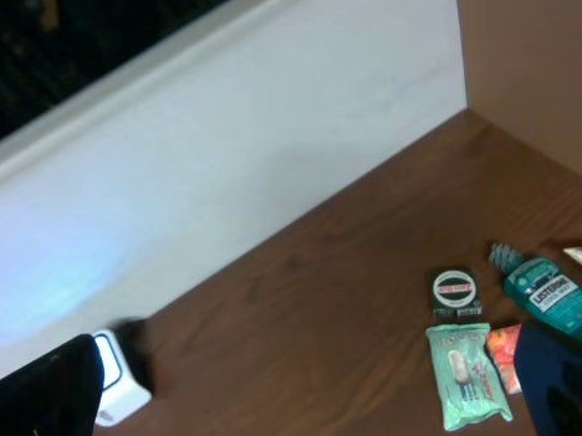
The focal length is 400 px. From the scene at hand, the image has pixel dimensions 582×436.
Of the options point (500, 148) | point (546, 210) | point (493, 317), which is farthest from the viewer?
point (500, 148)

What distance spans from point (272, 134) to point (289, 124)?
0.031 meters

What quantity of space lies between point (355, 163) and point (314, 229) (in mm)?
146

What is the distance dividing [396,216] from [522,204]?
20.1 centimetres

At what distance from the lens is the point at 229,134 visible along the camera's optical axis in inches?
23.63

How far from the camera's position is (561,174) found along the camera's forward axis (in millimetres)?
644

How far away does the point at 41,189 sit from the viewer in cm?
52.2

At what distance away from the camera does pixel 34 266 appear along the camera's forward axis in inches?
22.92

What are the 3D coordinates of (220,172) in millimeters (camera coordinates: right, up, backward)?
(-109, 72, -632)

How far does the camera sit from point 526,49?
22.62 inches

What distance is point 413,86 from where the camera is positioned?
27.82 inches

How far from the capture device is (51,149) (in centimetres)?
50.2

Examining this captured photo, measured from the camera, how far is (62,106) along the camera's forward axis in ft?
1.674

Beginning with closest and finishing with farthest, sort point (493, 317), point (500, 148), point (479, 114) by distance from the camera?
point (493, 317) → point (500, 148) → point (479, 114)

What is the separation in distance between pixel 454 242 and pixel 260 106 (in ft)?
1.219

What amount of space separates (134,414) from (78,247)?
0.284 m

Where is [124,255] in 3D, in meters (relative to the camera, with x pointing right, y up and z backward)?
(-0.261, -0.059, -0.642)

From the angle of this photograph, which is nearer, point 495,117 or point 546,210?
point 546,210

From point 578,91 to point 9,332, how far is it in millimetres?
906

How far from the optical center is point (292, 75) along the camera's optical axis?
0.590 meters

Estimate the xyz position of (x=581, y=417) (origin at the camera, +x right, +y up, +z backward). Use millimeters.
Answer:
(56, -38, -76)

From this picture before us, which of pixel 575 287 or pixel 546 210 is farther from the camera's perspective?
pixel 546 210

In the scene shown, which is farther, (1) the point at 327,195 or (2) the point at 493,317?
(1) the point at 327,195
